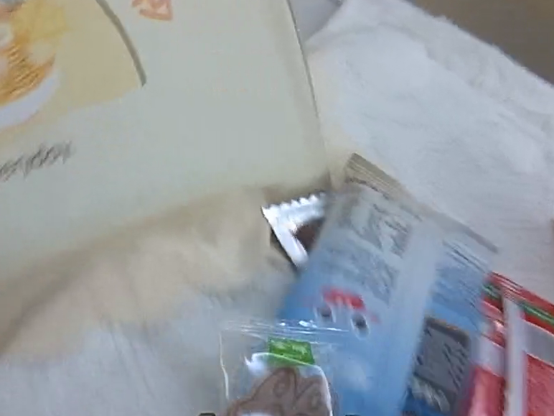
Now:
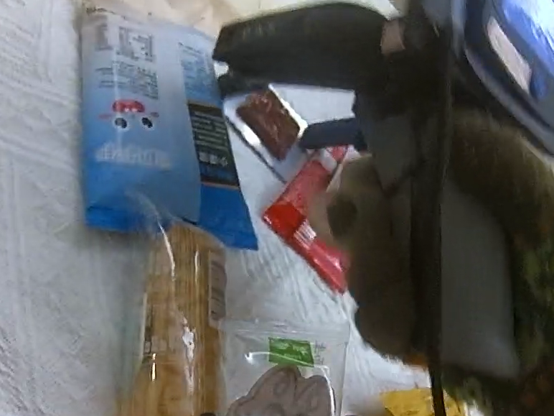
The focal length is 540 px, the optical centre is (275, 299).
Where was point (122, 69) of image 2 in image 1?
out of view
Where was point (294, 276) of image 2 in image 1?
out of view
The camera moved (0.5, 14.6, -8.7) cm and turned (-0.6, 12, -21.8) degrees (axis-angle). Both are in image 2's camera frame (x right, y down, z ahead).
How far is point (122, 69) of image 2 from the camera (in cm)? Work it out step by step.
Same point in image 1: out of view, so can't triangulate
Depth ~ 24.2 cm
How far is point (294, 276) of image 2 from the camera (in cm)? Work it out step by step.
Same point in image 1: out of view, so can't triangulate
Depth ~ 29.2 cm
